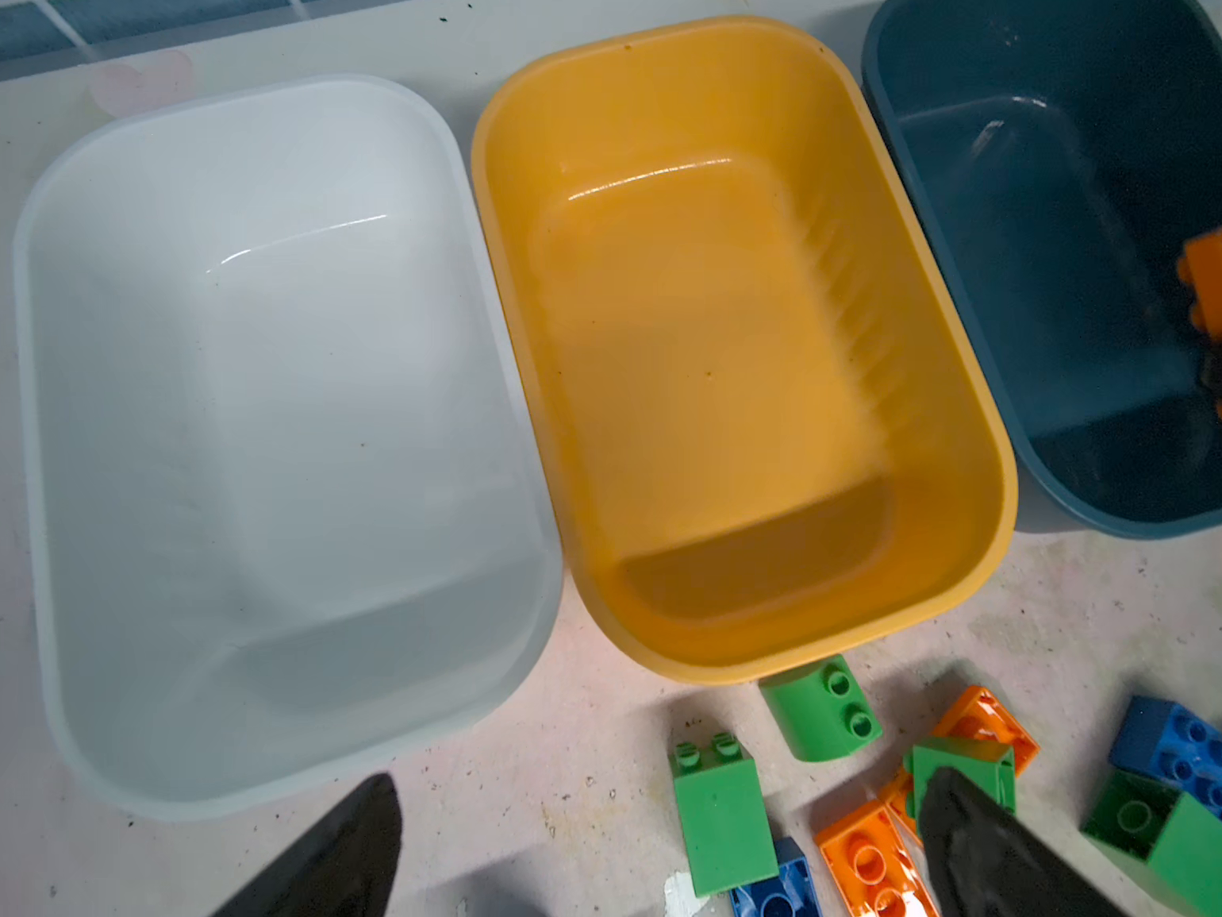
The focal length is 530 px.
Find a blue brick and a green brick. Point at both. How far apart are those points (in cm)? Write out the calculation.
Blue brick: at (1167, 747), depth ~ 21.9 cm
Green brick: at (813, 697), depth ~ 20.8 cm
Gap in the image plane ~ 15.1 cm
Depth gap = 21.9 - 20.8 = 1.1 cm
Distance = sqrt(gap in the image plane**2 + depth gap**2) = sqrt(15.1**2 + 1.1**2) = 15.1 cm
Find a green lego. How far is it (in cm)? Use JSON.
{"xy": [1151, 826], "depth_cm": 21.0}
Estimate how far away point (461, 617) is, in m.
0.230
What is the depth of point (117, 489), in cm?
20.1
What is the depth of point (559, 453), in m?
0.183
